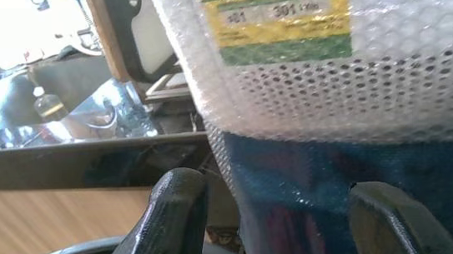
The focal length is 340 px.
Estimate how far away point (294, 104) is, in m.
0.222
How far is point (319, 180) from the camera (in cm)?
26.6
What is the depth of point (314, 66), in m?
0.195
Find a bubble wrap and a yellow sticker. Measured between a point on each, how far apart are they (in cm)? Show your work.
Bubble wrap: at (424, 76), depth ≈ 18.0 cm
Yellow sticker: at (277, 8), depth ≈ 17.8 cm
Gap in the image plane ≈ 8.6 cm
Depth gap = 18.0 - 17.8 = 0.2 cm
Total distance = sqrt(gap in the image plane^2 + depth gap^2) = sqrt(8.6^2 + 0.2^2) = 8.6 cm
